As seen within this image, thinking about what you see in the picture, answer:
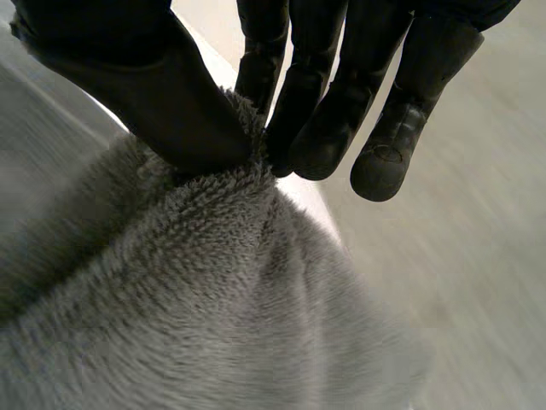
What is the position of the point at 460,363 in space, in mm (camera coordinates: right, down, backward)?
(305, 258, -533)

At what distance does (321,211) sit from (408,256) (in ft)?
0.618

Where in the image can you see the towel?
(212, 282)

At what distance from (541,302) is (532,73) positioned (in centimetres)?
40.7

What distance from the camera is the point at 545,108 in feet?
1.900

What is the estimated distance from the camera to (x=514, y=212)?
55.6 cm

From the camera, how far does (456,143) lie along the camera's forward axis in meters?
0.645

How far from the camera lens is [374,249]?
0.673 m

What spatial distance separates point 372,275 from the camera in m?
0.658

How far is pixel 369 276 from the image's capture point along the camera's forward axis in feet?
2.169

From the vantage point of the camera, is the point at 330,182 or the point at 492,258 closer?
the point at 492,258

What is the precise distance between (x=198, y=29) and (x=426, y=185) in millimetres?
542

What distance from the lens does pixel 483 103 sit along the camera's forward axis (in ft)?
2.100

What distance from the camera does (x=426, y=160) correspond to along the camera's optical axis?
2.193 feet

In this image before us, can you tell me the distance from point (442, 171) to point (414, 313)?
272 millimetres

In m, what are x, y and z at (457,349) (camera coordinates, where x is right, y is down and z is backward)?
(0.305, 0.240, -0.541)
